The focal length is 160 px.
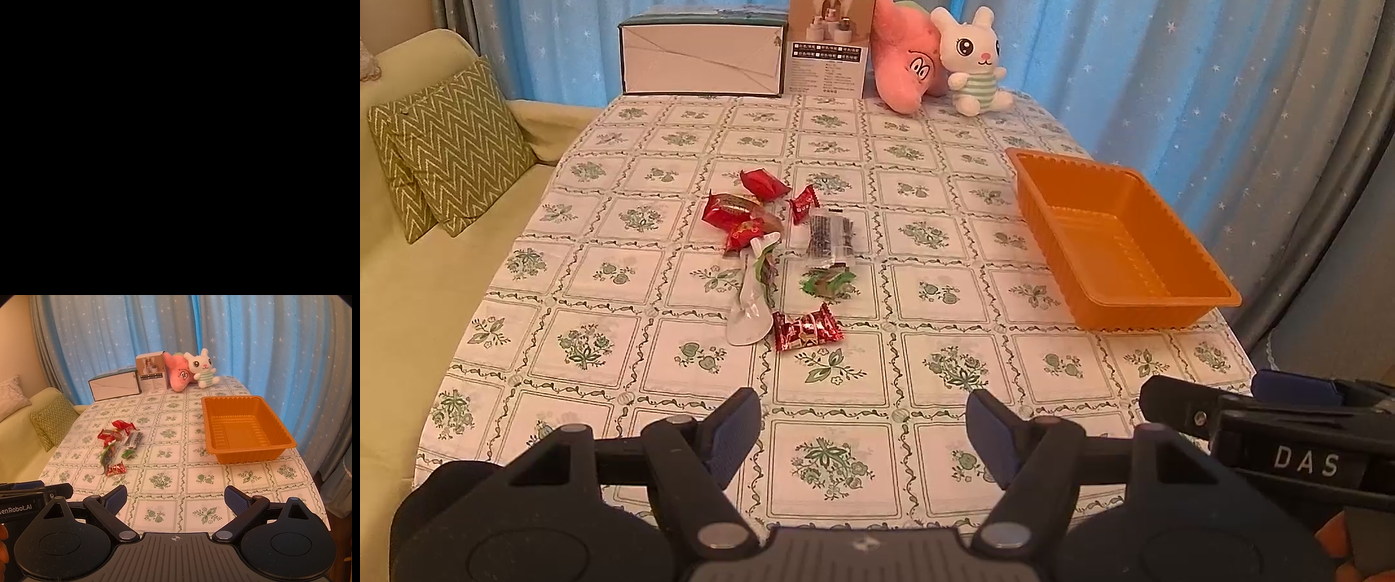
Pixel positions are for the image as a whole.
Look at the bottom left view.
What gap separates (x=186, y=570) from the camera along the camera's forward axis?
1.58 inches

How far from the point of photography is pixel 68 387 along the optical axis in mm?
1323

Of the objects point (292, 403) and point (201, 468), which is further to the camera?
point (292, 403)

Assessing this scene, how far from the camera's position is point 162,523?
0.960ft

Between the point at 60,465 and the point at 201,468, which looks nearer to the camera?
the point at 201,468

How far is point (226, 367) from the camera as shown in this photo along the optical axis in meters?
0.86

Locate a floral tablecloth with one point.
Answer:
[162, 480]

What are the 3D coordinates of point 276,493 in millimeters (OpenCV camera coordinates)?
(215, 98, 295)

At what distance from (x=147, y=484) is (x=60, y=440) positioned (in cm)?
119.5

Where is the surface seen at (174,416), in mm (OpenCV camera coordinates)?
(0, -112, 580)

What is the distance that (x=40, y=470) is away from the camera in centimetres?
95.9

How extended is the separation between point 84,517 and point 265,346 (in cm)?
106.8

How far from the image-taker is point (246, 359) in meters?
0.82

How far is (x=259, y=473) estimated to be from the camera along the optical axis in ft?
1.14

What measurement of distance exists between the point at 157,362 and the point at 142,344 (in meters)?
0.42

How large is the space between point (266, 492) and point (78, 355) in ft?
5.24

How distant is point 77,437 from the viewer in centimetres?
57.0

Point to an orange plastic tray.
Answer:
[211, 427]

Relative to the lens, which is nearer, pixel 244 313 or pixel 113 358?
pixel 244 313
